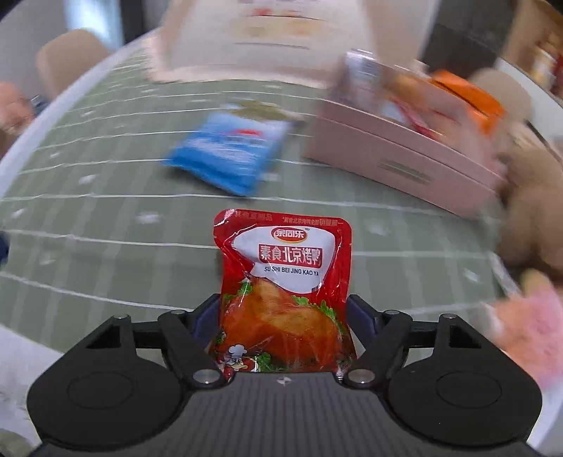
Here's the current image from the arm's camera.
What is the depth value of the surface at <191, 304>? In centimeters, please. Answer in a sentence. The camera is separated from the surface at <191, 304> by 16.1cm.
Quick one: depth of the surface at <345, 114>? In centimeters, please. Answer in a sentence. The estimated depth of the surface at <345, 114> from the camera is 20.3cm.
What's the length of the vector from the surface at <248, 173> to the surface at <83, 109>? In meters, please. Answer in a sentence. The estimated distance from the surface at <83, 109> to the surface at <248, 173> is 0.343m.
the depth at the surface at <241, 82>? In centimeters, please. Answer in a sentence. The range from the camera to the surface at <241, 82> is 34.2cm.
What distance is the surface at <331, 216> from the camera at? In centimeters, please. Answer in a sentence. From where the picture was taken, the surface at <331, 216> is about 21.5cm away.
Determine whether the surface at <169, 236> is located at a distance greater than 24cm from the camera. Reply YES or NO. NO
